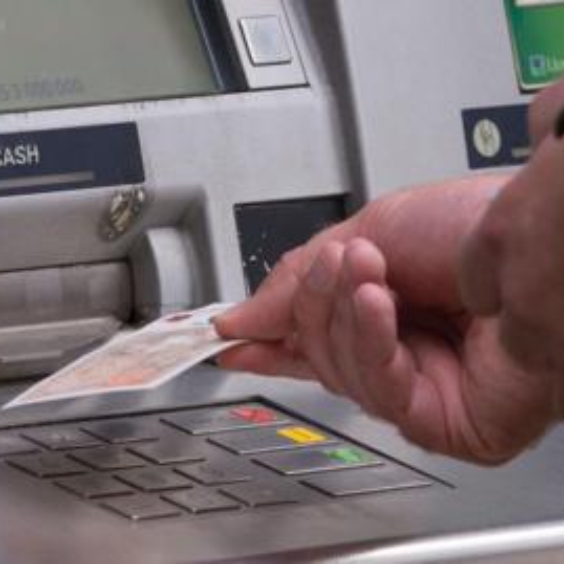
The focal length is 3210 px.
What's the camera depth reading for the atm keypad @ (198, 462)? In inches, please. Roughly is fine. Approx. 44 in
What's the depth to the banknote @ (135, 359)? In inches, please. Roughly is fine. Approx. 45 in
Compute the depth of the cash dispenser slot @ (84, 302) in camera coordinates. In inches, please. Roughly is fine. Approx. 51 in
Could you tell me how far apart the cash dispenser slot @ (84, 302) and the atm keypad @ (198, 462) really are? In inches, please. Roughly is fine. Approx. 8 in
